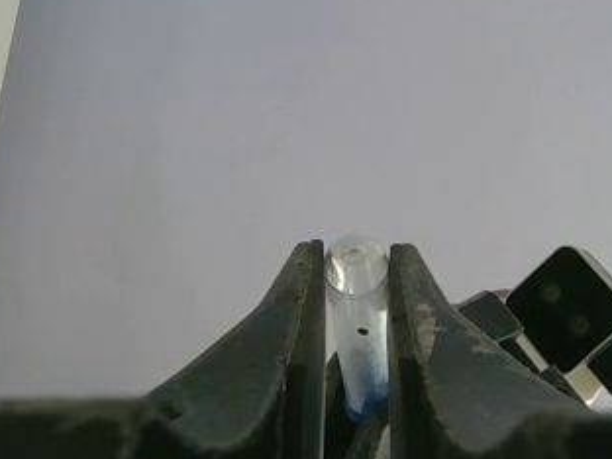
Operator: I want to know how far the spot at pixel x=199, y=16 is from the camera. Answer in centimeters. Tell me briefly.
Robot: Roughly 83.9 centimeters.
Operator: What depth would a depth sensor at the camera report for the spot at pixel x=218, y=87 in centimeters? Tell me briefly.
Robot: Roughly 83.5 centimeters from the viewpoint.
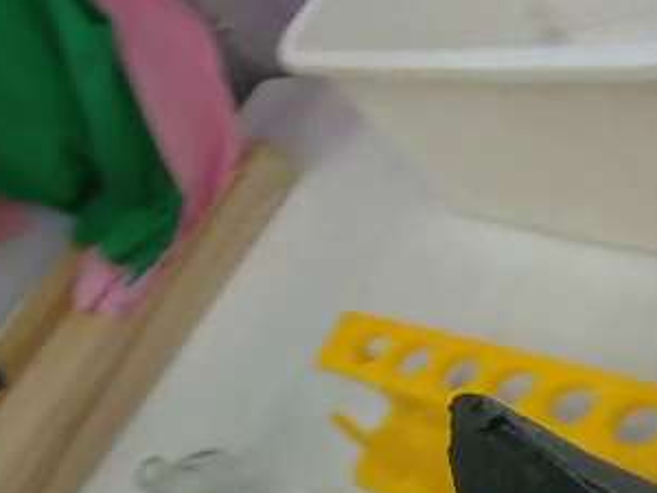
Operator: I want to know how far the spot at pixel x=36, y=128 is from the camera. Answer in centimeters. Tell me briefly.
Robot: Roughly 76.5 centimeters.
Operator: What depth would a depth sensor at the camera report for the spot at pixel x=655, y=97 in centimeters? Tell me briefly.
Robot: Roughly 40.1 centimeters from the viewpoint.
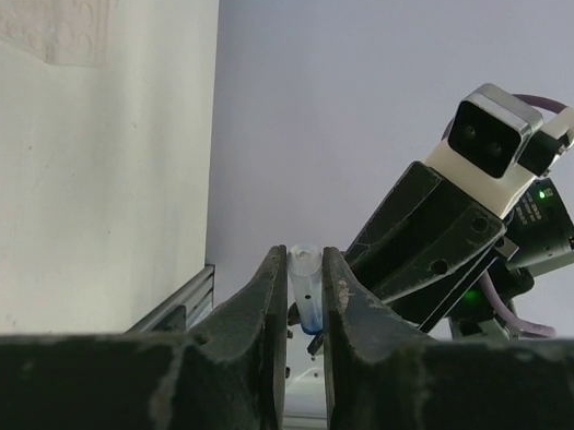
Operator: I want to know how far the spot at pixel x=102, y=164 is from the camera. Answer in centimeters. Tell me briefly.
Robot: Roughly 36.3 centimeters.
Operator: What depth would a depth sensor at the camera report for the spot at pixel x=452, y=23 in centimeters? Tell me briefly.
Robot: Roughly 75.2 centimeters from the viewpoint.
